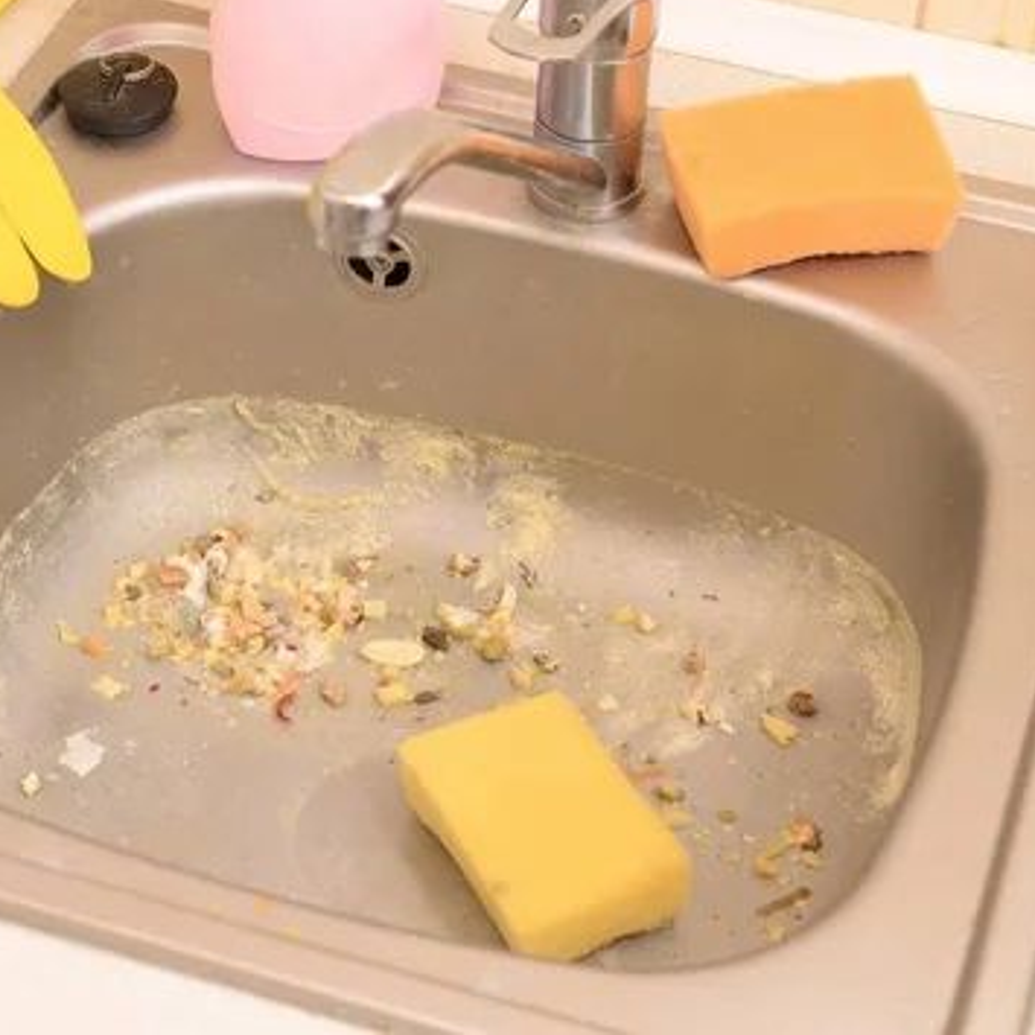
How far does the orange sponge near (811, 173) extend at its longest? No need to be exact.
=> The longest visible dimension of the orange sponge near (811, 173) is 0.10 meters.
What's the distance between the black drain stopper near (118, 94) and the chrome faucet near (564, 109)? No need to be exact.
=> The actual distance between the black drain stopper near (118, 94) and the chrome faucet near (564, 109) is close to 0.17 meters.
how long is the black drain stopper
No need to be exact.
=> Tip to tip, the black drain stopper measures about 0.04 meters.
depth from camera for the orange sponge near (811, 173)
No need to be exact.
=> The range from the camera to the orange sponge near (811, 173) is 1.10 meters.
